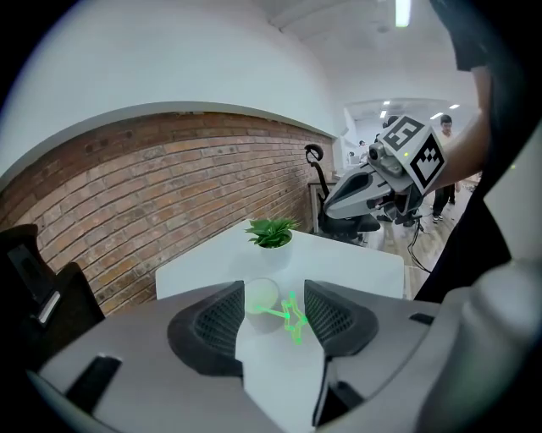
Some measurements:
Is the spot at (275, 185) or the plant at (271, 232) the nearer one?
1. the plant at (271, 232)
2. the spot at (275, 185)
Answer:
1
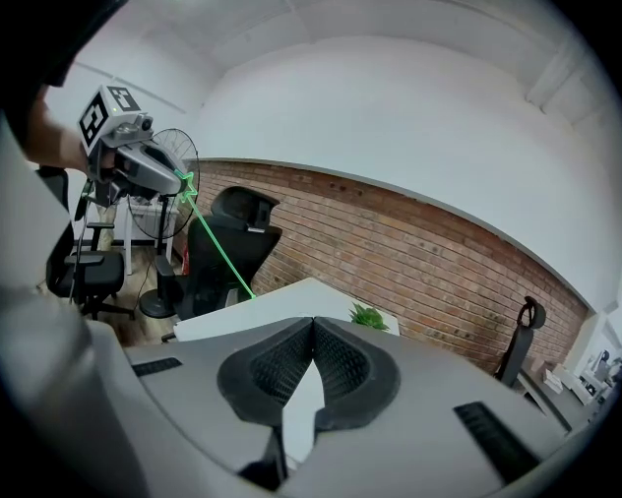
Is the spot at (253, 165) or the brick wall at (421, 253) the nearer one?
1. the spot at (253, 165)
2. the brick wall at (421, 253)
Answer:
2
